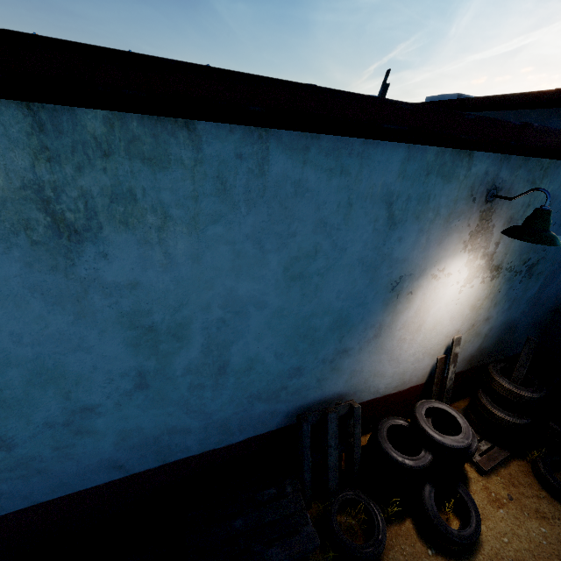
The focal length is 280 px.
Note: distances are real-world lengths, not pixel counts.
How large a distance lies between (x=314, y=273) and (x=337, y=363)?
130cm

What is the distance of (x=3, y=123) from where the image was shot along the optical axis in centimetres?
139

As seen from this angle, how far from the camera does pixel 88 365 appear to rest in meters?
2.12

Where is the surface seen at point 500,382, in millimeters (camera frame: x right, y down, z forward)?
(3101, 1442, 3961)

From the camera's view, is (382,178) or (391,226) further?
(391,226)

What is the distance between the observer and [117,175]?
5.44 feet

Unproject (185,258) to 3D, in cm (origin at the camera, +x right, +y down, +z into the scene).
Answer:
(-69, -16, 203)

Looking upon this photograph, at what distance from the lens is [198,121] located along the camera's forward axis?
1.69m

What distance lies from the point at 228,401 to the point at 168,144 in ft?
7.74

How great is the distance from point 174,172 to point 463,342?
14.5ft

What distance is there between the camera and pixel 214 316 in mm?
2340

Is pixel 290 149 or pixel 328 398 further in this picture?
pixel 328 398

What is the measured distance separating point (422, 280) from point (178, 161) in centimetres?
276

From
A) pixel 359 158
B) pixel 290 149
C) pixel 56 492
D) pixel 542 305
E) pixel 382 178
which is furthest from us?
pixel 542 305

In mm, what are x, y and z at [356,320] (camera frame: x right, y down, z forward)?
(821, 432, 3037)

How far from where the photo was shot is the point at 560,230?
379 cm

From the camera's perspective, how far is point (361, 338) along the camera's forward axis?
127 inches

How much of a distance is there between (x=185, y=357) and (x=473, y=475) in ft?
14.2

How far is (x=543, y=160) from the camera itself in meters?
3.02

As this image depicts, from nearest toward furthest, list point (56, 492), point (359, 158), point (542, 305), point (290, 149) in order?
point (290, 149) < point (359, 158) < point (56, 492) < point (542, 305)

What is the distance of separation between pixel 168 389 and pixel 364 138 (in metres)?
2.63

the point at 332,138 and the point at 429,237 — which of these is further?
the point at 429,237

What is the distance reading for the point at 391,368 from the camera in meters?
3.74
